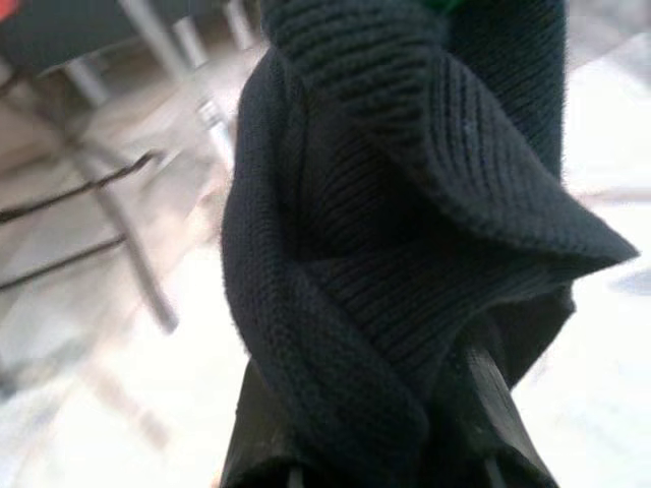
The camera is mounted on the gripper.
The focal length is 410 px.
Between the spot at (604, 361) and the spot at (529, 216), the lens is nearest to the spot at (529, 216).
From the spot at (189, 243) to the spot at (604, 361) it is 89 centimeters.
The segment joining the spot at (529, 216) and the spot at (612, 445) has a length of 77 centimeters.
Measured point to point, the spot at (409, 130) and the spot at (127, 443) are 93 centimeters apart.
The range from the camera to the spot at (612, 445) is 64 centimeters.
